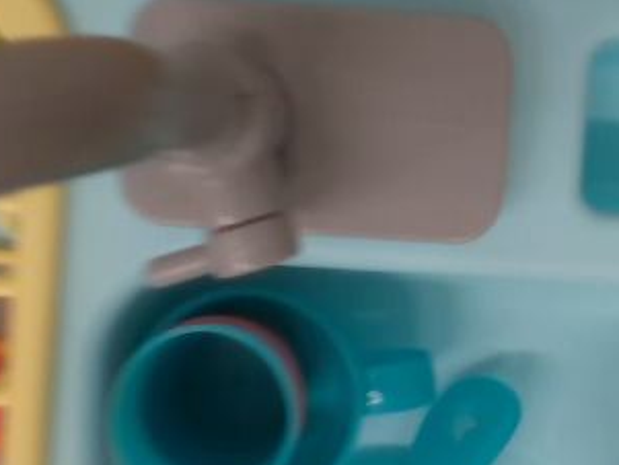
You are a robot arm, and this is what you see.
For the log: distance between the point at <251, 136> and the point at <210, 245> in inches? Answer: 1.0
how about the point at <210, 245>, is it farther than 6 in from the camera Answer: yes
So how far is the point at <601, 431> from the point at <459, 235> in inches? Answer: 4.2
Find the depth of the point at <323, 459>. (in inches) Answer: 12.3
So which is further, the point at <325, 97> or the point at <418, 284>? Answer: point at <418, 284>
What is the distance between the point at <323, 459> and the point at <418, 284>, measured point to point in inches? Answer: 2.3
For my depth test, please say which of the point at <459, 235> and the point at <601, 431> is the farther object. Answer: point at <601, 431>
